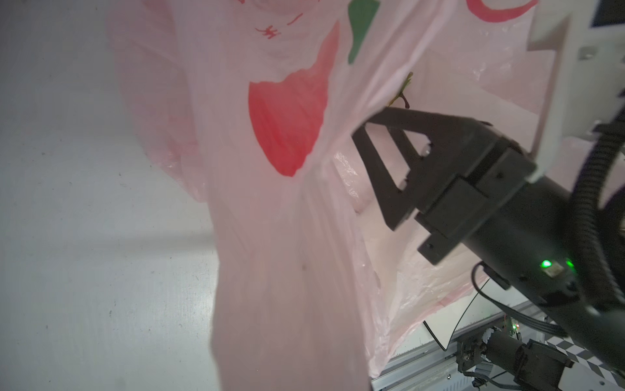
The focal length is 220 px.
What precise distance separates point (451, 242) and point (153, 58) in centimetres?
26.3

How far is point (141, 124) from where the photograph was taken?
0.192 metres

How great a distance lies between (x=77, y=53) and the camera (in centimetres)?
17.0

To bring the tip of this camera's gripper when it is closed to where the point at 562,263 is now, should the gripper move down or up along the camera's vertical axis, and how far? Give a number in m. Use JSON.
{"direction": "up", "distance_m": 0.024}

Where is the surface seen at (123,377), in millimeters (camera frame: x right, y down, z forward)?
(-190, 154, 206)

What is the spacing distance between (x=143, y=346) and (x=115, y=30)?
10.32 inches

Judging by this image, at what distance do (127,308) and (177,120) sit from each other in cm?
16.9

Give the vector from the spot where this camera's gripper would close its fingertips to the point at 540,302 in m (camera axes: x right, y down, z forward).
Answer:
(0.113, -0.003, 0.018)

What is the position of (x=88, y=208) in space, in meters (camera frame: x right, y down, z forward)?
(-0.197, 0.004, 0.182)

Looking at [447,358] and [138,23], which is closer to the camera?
[138,23]

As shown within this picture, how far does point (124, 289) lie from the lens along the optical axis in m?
0.200

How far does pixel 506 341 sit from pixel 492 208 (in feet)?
1.521

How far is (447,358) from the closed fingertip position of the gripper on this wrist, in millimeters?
448

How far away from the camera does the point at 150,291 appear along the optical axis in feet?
0.686

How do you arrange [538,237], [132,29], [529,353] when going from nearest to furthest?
[538,237]
[132,29]
[529,353]

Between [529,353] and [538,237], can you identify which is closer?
[538,237]

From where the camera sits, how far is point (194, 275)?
0.738 ft

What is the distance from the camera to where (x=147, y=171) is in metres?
0.198

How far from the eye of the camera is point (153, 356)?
0.215m

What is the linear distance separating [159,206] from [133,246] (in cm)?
4.0

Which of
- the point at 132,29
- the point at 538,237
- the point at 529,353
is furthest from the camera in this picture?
the point at 529,353

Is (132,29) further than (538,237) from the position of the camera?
Yes

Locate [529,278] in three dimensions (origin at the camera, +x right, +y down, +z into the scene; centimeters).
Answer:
(10.4, 3.5, 10.9)

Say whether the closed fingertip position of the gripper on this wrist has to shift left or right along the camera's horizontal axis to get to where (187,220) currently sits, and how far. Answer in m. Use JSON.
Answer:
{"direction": "left", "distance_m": 0.135}

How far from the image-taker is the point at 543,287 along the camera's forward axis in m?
0.108

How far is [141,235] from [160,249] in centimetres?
2.0

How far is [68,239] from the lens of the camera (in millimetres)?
180
